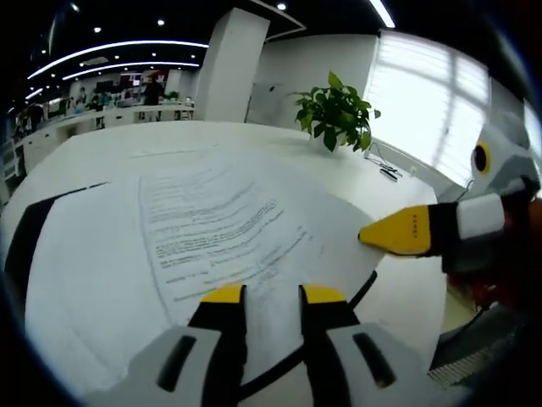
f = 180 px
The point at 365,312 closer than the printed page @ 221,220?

Yes.

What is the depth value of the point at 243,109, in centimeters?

268.7 cm.

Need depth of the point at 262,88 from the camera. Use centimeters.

296.1 cm.

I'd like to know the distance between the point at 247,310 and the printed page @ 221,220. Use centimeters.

10.4 cm.

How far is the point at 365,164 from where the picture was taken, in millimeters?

800 mm.

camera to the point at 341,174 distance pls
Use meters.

0.497 m.

